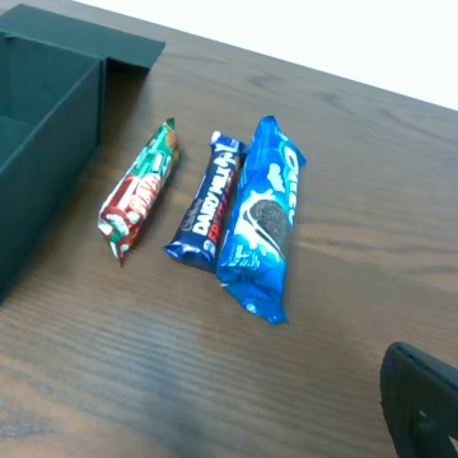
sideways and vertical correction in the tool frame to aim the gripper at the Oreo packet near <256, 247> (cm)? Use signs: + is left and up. [-5, -5]
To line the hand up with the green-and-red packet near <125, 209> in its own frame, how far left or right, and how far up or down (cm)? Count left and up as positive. [3, -3]
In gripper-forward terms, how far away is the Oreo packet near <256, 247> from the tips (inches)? 6
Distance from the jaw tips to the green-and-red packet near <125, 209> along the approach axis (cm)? 19
